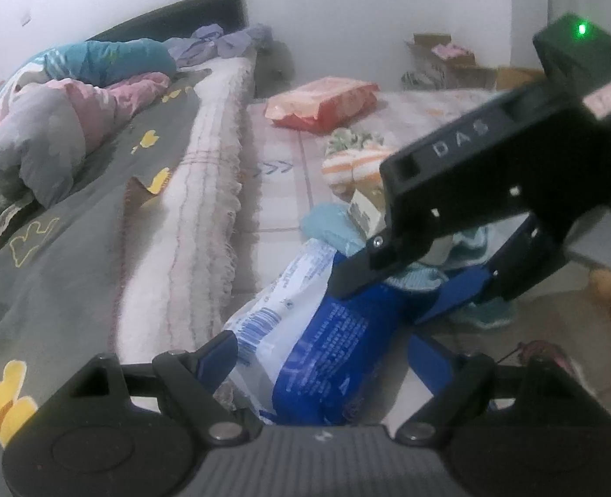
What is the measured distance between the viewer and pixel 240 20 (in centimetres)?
147.2

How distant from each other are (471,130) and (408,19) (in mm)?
2071

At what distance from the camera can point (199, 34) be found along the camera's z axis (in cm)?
141.5

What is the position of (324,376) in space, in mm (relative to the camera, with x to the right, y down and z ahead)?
(9, 61, 147)

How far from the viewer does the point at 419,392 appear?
173 millimetres

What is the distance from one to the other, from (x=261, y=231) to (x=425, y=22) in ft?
6.626

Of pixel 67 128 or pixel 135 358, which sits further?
pixel 67 128

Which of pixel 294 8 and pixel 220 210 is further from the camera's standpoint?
pixel 294 8

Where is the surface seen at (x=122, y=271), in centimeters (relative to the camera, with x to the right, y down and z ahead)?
(-11.7, 1.3, 18.4)

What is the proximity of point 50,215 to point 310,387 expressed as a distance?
0.412 meters

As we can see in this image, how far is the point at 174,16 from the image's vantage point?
1386 millimetres

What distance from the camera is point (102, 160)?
0.493 m

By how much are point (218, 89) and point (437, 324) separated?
0.642 meters

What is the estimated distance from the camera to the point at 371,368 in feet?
0.532

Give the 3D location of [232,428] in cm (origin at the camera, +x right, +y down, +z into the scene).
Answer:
(-1.6, 3.8, 6.1)

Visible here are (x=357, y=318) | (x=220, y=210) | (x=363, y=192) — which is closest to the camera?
(x=357, y=318)

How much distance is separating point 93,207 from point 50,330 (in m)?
0.104

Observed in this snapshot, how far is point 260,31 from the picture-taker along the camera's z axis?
1441mm

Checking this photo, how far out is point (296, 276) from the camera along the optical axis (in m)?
0.196

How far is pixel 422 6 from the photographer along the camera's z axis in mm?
1486

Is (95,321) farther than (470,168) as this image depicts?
Yes

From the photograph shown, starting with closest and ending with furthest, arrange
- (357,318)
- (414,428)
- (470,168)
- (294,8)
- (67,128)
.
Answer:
(414,428)
(470,168)
(357,318)
(67,128)
(294,8)

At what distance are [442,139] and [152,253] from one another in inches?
7.34
